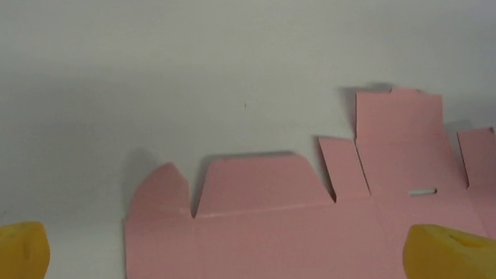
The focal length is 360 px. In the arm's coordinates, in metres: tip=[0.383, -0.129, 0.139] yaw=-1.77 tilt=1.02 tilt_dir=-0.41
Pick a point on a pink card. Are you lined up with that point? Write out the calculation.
Pink card: pixel (271, 253)
Spot straight below the gripper: (151, 278)
Offset right in the picture ~ 0.074 m
Offset up in the picture ~ 0.018 m
Picture right, in the arm's axes = (cos(yaw), sin(yaw)) = (cos(-1.77), sin(-1.77)) = (-0.198, -0.980)
Picture up, in the arm's axes = (-sin(yaw), cos(yaw)) = (0.980, -0.198)
Move = offset right * picture right + offset up * picture up = 0.074 * (-0.198, -0.980) + 0.018 * (0.980, -0.198) = (0.003, -0.076) m
Target = tip + move = (0.383, -0.129) + (0.003, -0.076) = (0.386, -0.205) m
Distance to move = sqrt(0.003**2 + (-0.076)**2) = 0.076 m
Lined up (within 0.02 m)? 0.076 >= 0.02, so no
